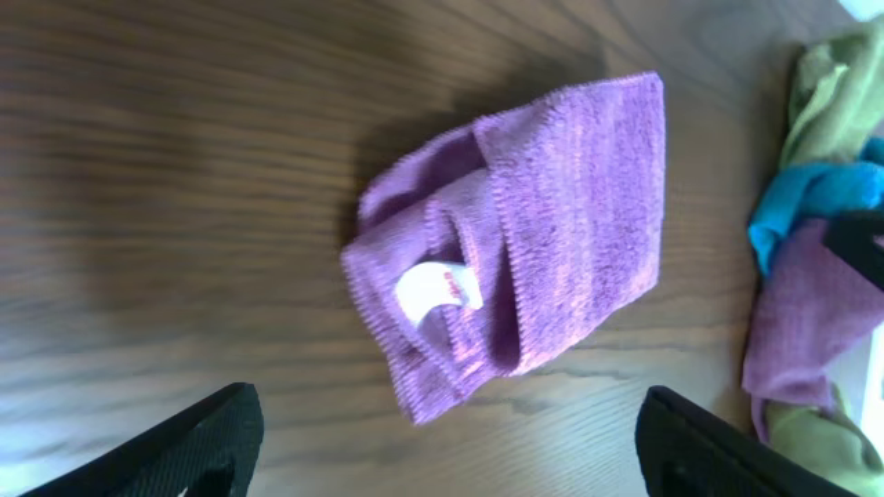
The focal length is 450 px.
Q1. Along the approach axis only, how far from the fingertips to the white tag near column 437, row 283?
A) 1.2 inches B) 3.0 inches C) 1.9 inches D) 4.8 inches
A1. B

